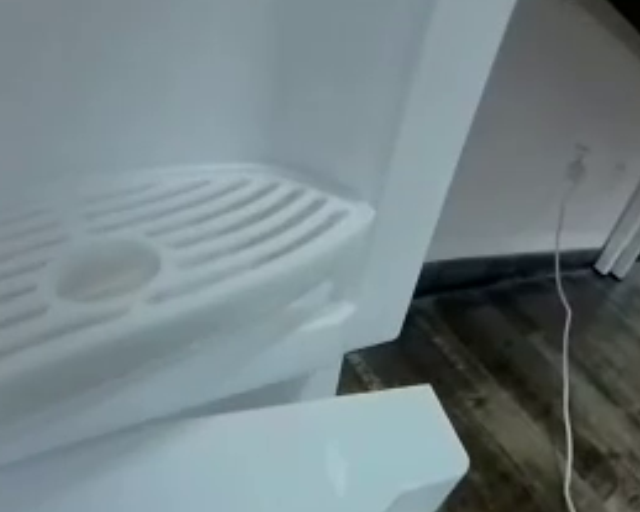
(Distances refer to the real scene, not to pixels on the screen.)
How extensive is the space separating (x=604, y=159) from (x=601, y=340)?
51.9 cm

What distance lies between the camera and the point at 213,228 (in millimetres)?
87

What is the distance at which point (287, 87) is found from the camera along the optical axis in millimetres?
102

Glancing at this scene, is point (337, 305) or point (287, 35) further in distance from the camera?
point (337, 305)

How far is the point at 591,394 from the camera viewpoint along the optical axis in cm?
63.1

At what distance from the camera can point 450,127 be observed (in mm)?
101

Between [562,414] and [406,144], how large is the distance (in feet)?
2.410

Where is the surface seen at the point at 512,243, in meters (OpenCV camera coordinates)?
(0.499, -0.054, 0.917)

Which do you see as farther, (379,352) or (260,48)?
(379,352)

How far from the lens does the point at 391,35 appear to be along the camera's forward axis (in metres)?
0.088

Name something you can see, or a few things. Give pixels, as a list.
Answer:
- cabinet door (124, 500)

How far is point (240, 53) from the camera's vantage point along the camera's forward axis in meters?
0.096

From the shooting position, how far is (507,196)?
81.4cm

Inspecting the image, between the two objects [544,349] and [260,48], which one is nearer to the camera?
[260,48]

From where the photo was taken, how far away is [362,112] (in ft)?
0.319

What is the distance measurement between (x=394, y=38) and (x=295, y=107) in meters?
0.030

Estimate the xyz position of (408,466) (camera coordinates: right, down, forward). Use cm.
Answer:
(2.4, 6.2, 9.6)

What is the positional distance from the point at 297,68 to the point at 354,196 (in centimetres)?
3.7
